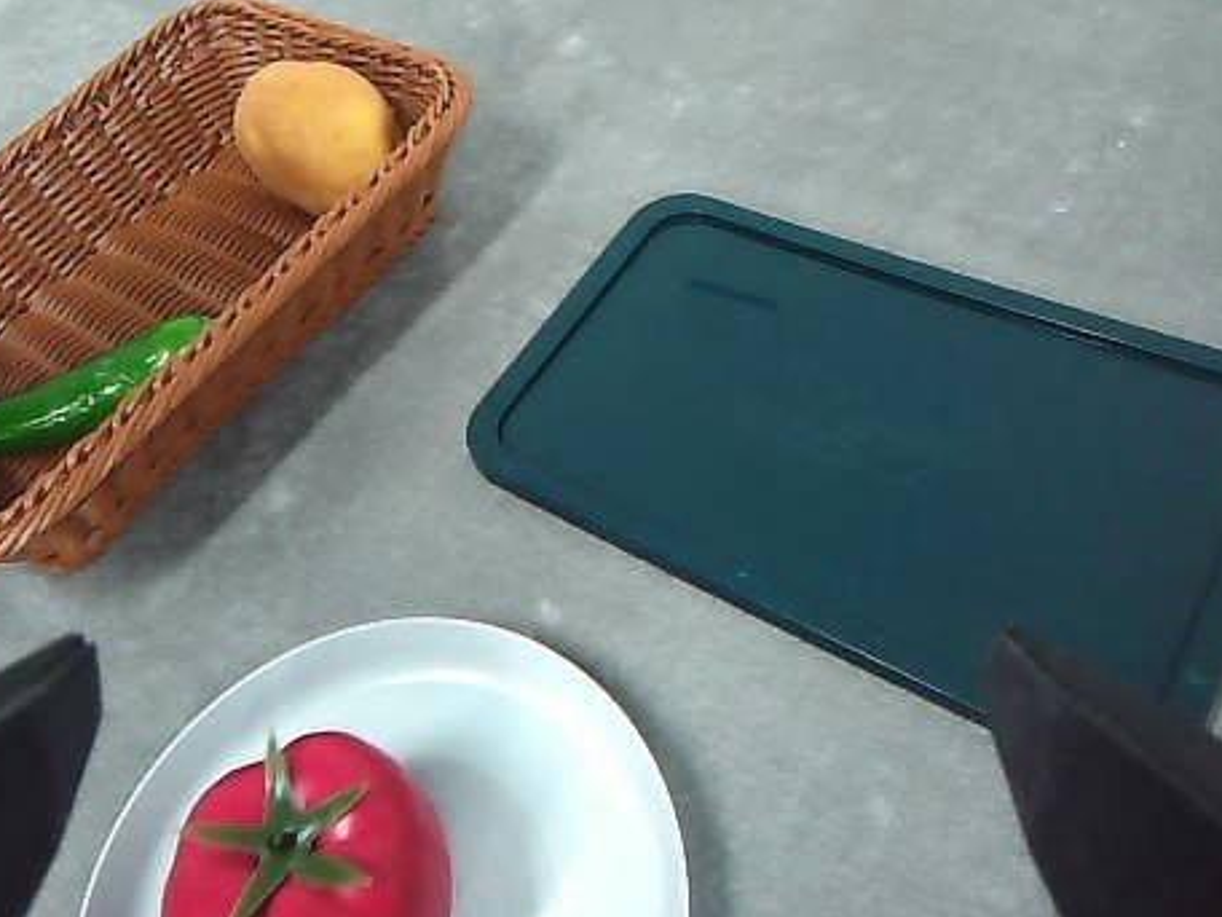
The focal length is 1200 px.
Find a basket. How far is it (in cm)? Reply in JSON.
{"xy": [119, 215], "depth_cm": 58.6}
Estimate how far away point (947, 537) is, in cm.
40.0
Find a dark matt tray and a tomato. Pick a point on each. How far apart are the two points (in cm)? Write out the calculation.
Dark matt tray: pixel (904, 457), depth ~ 42.3 cm
Tomato: pixel (309, 891), depth ~ 31.3 cm
Offset in the image plane ~ 21.4 cm
Depth offset = 42.3 - 31.3 = 11.0 cm
Distance = sqrt(offset in the image plane**2 + depth offset**2) = sqrt(21.4**2 + 11.0**2) = 24.1 cm
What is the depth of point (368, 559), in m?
0.448
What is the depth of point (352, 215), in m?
0.474
